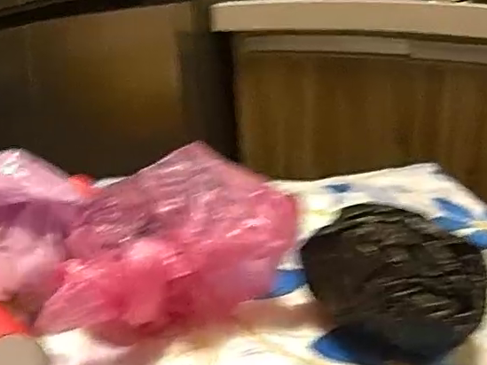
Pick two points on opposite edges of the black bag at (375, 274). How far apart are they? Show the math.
Physical span: about 8.5 cm
Edge pixels: (308, 238), (477, 330)
Span in pixels = sqrt((477 - 308)^2 + (330 - 238)^2) = 192 px
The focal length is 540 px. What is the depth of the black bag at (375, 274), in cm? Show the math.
Distance = focal length * physical span / span in pixels = 540 * 8.5 / 192 = 23.9 cm
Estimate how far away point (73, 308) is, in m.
0.209
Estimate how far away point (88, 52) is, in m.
0.907
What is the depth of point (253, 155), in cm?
99.1
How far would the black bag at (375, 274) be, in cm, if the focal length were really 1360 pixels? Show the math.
Distance = focal length * physical span / span in pixels = 1360 * 8.5 / 192 = 60.2 cm
